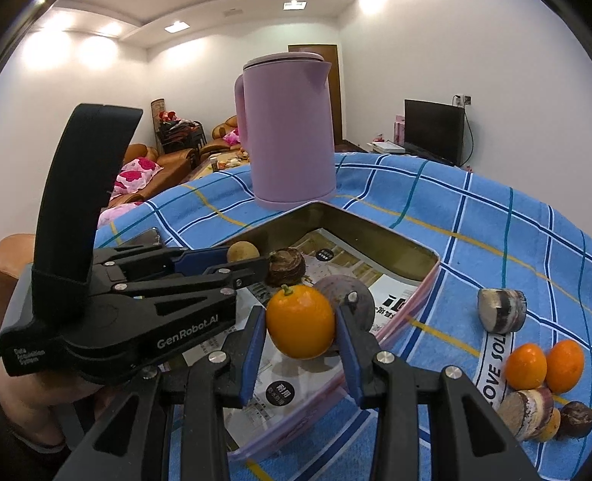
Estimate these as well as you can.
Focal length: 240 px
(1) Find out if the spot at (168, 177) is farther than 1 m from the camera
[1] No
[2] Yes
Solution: [2] Yes
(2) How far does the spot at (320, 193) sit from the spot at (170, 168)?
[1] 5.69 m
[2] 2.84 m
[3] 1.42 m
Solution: [2] 2.84 m
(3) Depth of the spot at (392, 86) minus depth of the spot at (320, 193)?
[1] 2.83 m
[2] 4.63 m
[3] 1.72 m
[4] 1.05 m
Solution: [3] 1.72 m
